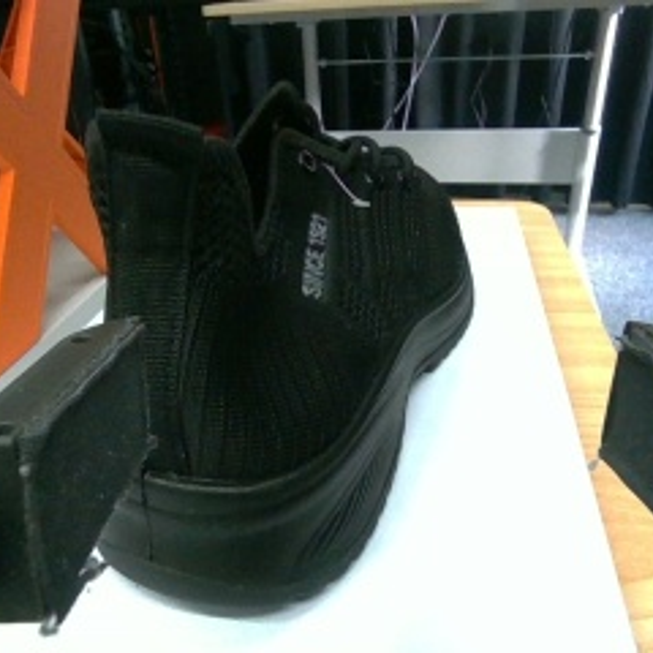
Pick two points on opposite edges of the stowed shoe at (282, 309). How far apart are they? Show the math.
Physical size ≈ 16.3 cm
Endpoints: (276, 88), (290, 599)
Size in the image = √((290 − 276)² + (599 − 88)²) = 511 px
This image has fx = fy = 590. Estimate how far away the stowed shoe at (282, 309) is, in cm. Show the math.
Depth = focal length × physical size / size in the image = 590 × 16.3 / 511 = 18.8 cm
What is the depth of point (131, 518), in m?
0.149
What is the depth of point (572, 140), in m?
1.570
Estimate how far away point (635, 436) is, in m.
0.087
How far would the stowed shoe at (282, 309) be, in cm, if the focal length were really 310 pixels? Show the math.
Depth = focal length × physical size / size in the image = 310 × 16.3 / 511 = 9.9 cm
